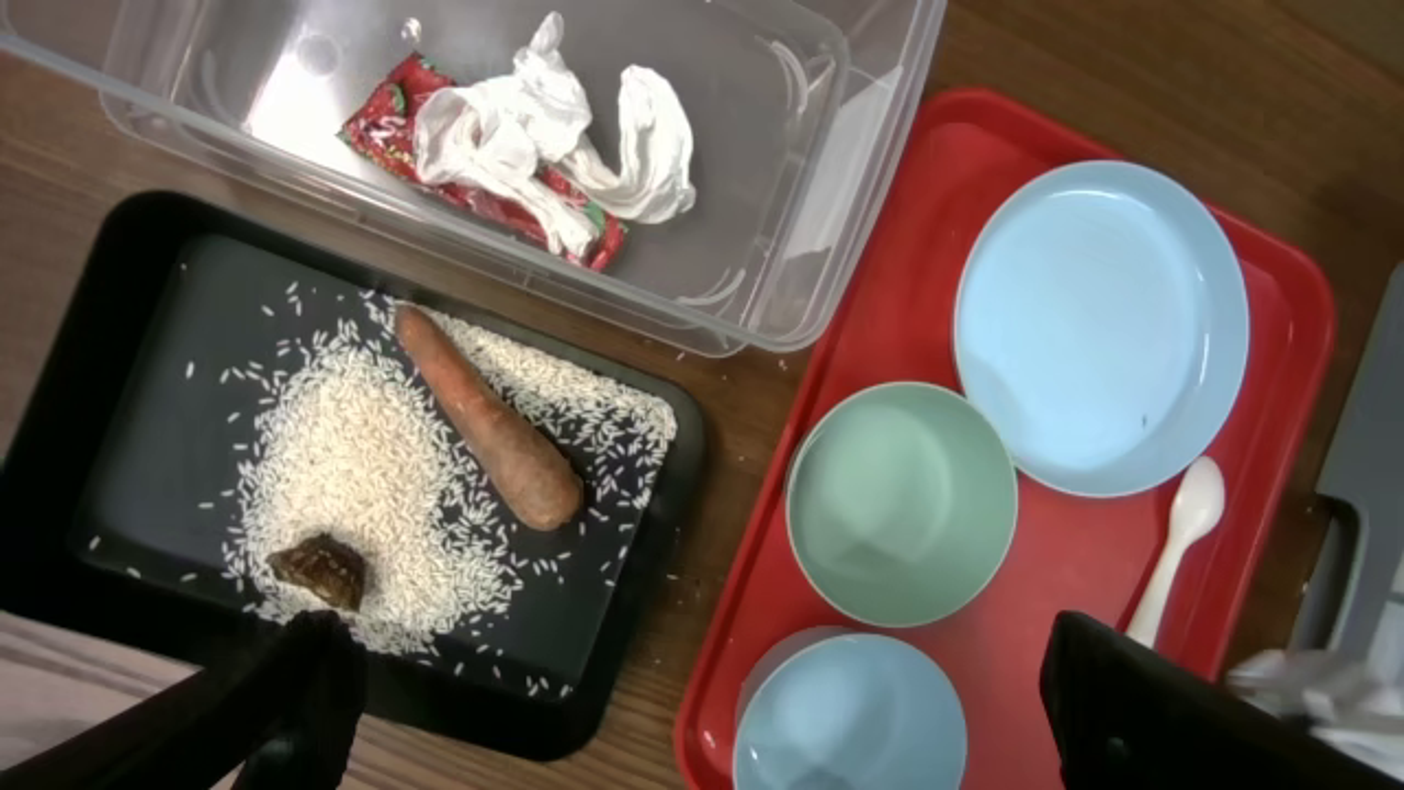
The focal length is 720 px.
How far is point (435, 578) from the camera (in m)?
0.35
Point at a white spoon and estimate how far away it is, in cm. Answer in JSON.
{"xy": [1183, 527], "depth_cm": 41.4}
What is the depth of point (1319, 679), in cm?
20.9
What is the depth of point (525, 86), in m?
0.32
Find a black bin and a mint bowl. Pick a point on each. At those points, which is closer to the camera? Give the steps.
Black bin: at (132, 264), depth ≈ 31.3 cm
Mint bowl: at (900, 503), depth ≈ 38.8 cm
Compare the depths: 31.3 < 38.8
Closer to the camera: black bin
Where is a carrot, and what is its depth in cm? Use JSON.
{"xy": [488, 418], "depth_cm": 32.8}
